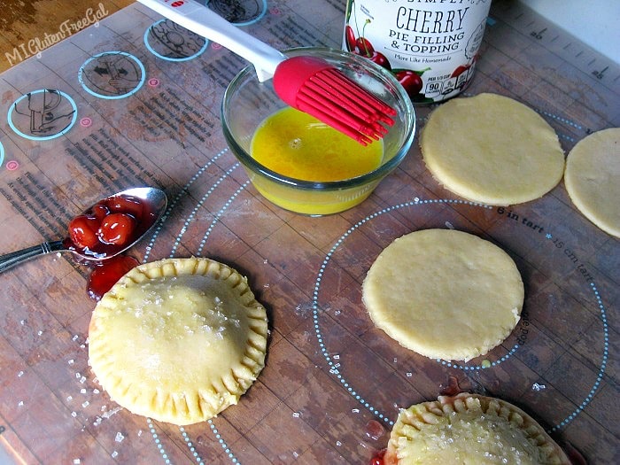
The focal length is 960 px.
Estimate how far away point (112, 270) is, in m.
0.52
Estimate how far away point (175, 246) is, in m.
0.53
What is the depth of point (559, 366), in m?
0.50
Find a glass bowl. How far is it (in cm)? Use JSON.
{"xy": [310, 192], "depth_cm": 50.9}
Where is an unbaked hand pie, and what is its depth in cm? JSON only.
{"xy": [177, 339], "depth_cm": 47.7}
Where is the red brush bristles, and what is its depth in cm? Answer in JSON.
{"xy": [333, 98], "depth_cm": 50.7}
